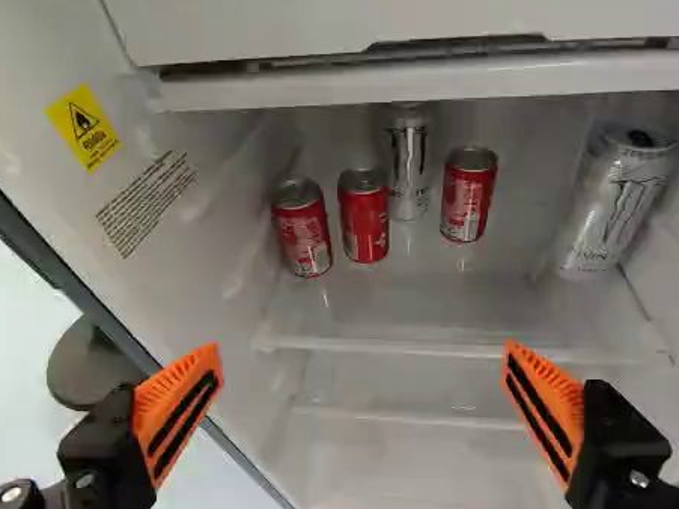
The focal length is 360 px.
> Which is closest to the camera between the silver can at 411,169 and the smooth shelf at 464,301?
It's the silver can.
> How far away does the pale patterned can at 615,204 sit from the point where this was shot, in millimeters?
Looks like 317 millimeters.
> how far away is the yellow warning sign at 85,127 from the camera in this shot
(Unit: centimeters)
It's 17.7 centimeters away.
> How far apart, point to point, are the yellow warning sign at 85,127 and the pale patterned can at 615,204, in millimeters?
Approximately 389 millimeters.
